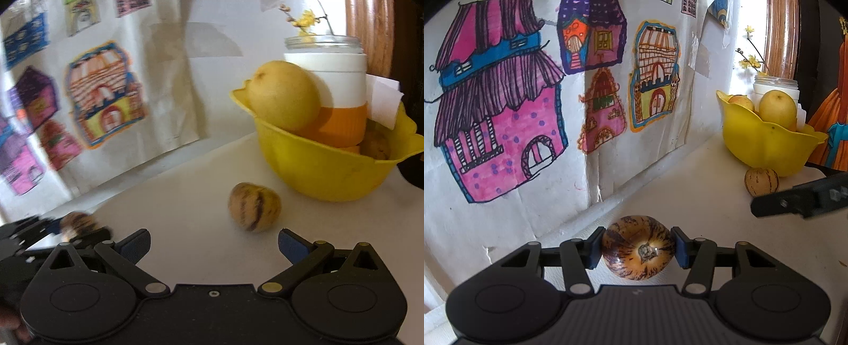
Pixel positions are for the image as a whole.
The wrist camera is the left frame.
<question>Can the hand, opened 10 cm, get around the yellow striped fruit at (254,207)? (yes/no)</question>
<answer>yes</answer>
<question>I want to know how far the large yellow fruit at (283,95) is from the camera. Answer in cm. No need to be exact. Digits only.</question>
<answer>12</answer>
<question>Depth estimate for the yellow striped fruit at (254,207), please. Answer in cm. No need to be exact. Digits only.</question>
<answer>16</answer>
<question>Need depth of the yellow bowl at (318,170) from the camera. Answer in cm. No need to be exact. Digits only.</question>
<answer>15</answer>
